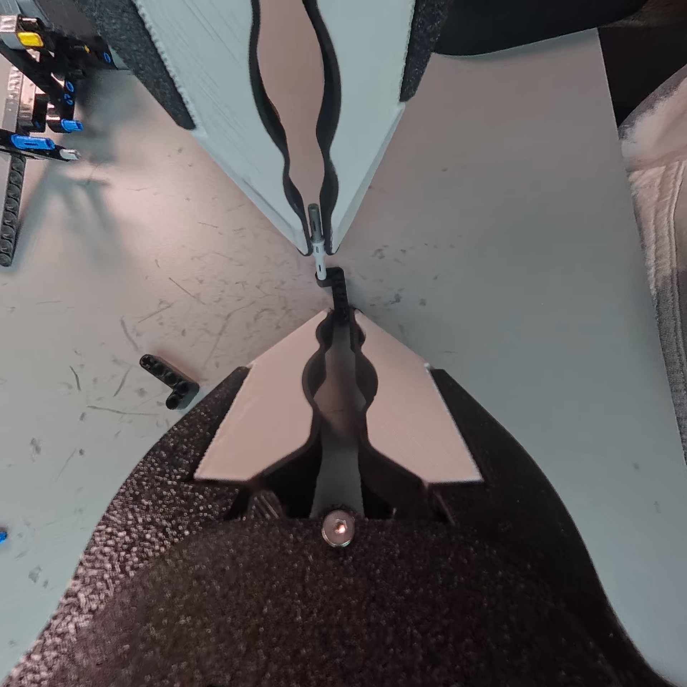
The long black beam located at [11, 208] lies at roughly 16.4 centimetres from the camera.
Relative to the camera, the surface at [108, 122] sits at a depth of 18.4 centimetres.
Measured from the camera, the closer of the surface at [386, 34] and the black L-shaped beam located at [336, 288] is the surface at [386, 34].
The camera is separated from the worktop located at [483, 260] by 16.2 centimetres.
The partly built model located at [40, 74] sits 15.9 centimetres from the camera.
